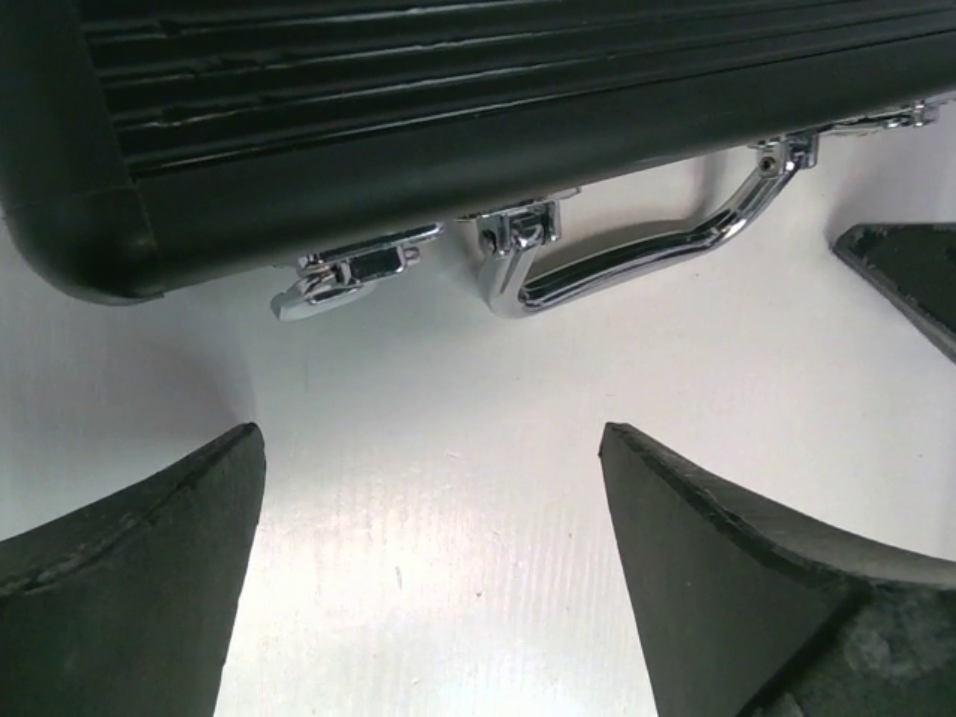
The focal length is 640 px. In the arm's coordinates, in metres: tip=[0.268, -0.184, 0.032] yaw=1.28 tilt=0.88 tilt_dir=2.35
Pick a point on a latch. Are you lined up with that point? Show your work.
Latch: at (354, 272)
Going straight down, the gripper lands at: (380, 414)
Error right in the picture ≈ -0.025 m
Error up in the picture ≈ 0.038 m
Picture right, in the arm's axes = (cos(yaw), sin(yaw)) = (cos(1.28), sin(1.28)) = (0.287, 0.958)
Picture up, in the arm's axes = (-sin(yaw), cos(yaw)) = (-0.958, 0.287)
Move = error right * picture right + error up * picture up = -0.025 * (0.287, 0.958) + 0.038 * (-0.958, 0.287) = (-0.044, -0.013) m
Goal = tip + move = (0.268, -0.184) + (-0.044, -0.013) = (0.224, -0.197) m
Distance to move = sqrt((-0.044)^2 + (-0.013)^2) = 0.046 m
Lined up (within 0.02 m)? 0.046 >= 0.02, so no
